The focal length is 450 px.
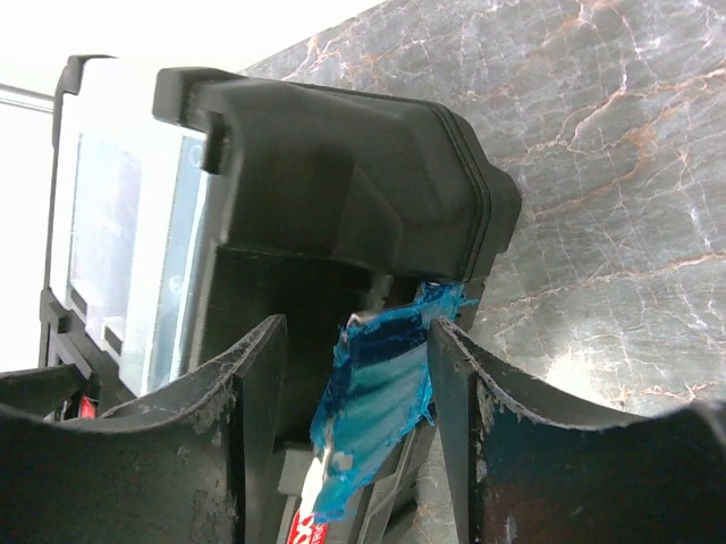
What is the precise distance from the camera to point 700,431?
37 millimetres

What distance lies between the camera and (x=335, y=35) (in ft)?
1.237

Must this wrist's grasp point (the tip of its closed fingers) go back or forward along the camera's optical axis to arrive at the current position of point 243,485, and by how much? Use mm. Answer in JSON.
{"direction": "back", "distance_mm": 52}

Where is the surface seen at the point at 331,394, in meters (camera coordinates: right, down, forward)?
(-0.011, 0.044, 0.161)

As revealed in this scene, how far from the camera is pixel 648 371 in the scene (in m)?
0.237

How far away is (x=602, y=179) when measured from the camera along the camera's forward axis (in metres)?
0.249

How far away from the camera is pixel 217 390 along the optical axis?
86 millimetres

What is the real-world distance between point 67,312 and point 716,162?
0.331 meters

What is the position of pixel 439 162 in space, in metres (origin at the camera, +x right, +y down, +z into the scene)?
(0.031, -0.045, 0.178)

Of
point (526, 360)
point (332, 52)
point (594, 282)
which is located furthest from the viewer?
point (332, 52)

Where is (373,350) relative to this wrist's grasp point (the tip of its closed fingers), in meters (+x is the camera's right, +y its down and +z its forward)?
(0.007, 0.010, 0.007)

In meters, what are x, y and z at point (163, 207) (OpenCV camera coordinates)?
(-0.066, -0.022, 0.148)

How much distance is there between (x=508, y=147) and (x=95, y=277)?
0.244 metres

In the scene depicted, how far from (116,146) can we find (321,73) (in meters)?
0.259

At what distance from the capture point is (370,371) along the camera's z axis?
15.9cm

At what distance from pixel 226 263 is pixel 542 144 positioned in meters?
0.216

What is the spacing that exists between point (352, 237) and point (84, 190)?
0.131m

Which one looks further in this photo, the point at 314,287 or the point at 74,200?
the point at 74,200

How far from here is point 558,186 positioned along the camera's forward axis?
0.264 meters

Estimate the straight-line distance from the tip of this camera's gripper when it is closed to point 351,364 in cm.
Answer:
1.5

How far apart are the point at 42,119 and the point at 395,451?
673mm

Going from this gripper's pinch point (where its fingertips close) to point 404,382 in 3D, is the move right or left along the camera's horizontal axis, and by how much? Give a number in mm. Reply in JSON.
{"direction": "right", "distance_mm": 19}

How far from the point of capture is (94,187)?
189 millimetres

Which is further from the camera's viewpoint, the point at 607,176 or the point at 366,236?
the point at 607,176

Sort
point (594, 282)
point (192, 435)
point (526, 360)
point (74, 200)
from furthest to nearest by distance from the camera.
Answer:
point (526, 360)
point (594, 282)
point (74, 200)
point (192, 435)

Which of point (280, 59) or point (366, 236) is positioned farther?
point (280, 59)

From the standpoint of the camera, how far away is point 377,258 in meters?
0.158
